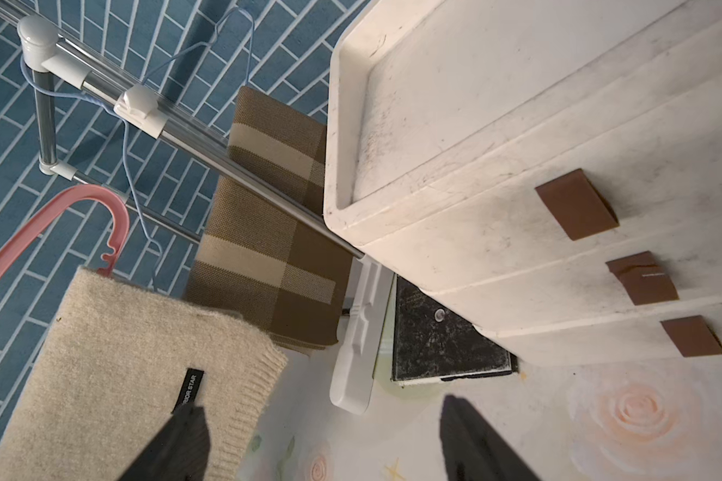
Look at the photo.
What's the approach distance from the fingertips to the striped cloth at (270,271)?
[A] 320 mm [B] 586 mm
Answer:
[A] 320 mm
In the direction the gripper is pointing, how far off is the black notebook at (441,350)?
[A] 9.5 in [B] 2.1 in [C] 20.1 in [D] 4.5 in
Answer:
[A] 9.5 in
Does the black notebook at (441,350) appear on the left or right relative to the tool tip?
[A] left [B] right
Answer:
[B] right
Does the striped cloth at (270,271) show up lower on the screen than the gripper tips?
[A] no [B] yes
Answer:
[A] no
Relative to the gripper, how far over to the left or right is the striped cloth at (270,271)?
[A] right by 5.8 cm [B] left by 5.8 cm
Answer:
[B] left by 5.8 cm
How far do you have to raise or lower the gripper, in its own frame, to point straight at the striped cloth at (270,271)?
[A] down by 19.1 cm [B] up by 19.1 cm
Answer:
[A] down by 19.1 cm
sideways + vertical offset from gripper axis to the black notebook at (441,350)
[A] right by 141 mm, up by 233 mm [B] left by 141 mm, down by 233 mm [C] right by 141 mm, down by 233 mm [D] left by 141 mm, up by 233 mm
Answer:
[C] right by 141 mm, down by 233 mm
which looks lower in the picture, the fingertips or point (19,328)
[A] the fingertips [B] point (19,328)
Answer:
[A] the fingertips
